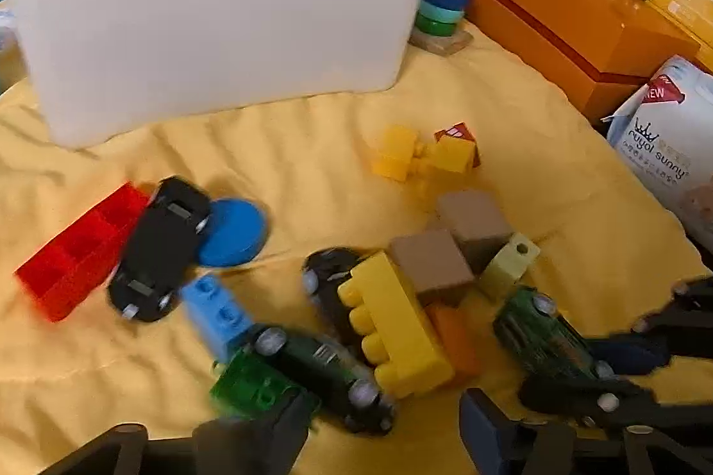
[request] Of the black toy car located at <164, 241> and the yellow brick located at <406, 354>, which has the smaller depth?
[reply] the yellow brick
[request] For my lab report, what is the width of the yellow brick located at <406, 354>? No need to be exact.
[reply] ~2 centimeters
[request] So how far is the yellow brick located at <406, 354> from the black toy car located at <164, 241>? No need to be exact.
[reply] ~11 centimeters
